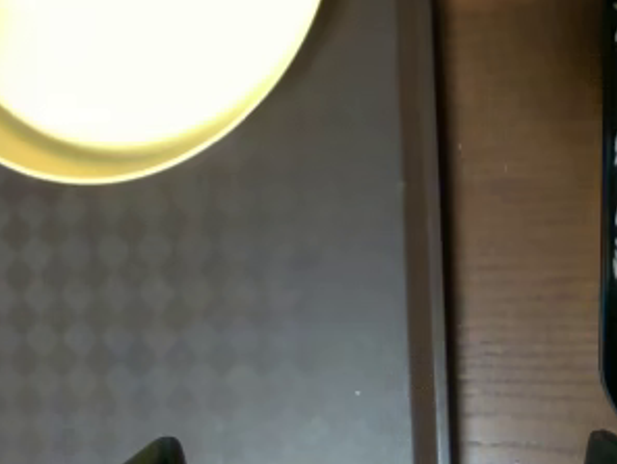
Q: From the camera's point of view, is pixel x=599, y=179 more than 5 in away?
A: yes
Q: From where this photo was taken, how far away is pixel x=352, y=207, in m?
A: 0.248
